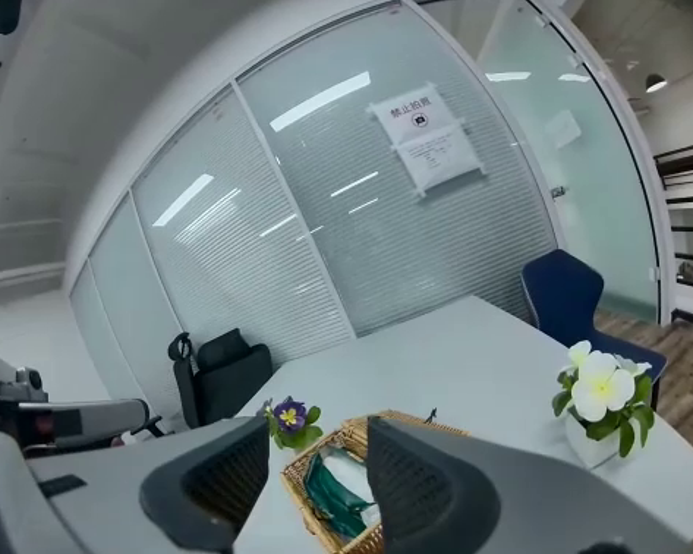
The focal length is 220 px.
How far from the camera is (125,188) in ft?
3.945

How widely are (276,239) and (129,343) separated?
177.6 cm

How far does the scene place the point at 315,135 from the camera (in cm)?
100.1

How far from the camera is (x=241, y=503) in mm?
57

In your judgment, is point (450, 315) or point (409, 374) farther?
point (450, 315)

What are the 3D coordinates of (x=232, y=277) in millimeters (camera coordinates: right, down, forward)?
(-627, -8, 1124)

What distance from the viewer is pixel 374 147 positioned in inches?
38.03

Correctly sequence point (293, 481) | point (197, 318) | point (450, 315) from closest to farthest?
point (293, 481)
point (450, 315)
point (197, 318)

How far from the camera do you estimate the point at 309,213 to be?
1.040 meters

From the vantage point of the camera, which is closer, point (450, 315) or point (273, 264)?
point (450, 315)

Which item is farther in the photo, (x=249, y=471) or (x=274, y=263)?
(x=274, y=263)

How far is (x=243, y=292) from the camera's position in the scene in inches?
44.07

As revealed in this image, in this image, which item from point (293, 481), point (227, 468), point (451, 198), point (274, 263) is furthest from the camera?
point (274, 263)

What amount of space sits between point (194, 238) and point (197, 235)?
0.100ft

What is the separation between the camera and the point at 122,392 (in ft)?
4.903

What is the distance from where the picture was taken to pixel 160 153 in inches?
45.11

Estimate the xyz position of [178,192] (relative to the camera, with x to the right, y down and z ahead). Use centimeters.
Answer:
(-103.4, -57.3, 114.2)

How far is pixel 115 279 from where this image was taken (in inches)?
52.34

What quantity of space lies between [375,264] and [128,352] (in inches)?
89.91

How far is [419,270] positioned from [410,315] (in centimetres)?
20.8

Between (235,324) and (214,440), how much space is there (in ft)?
4.097

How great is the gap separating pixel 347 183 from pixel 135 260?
163.9cm

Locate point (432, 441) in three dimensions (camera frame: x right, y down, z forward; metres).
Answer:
(0.037, 0.064, 0.072)
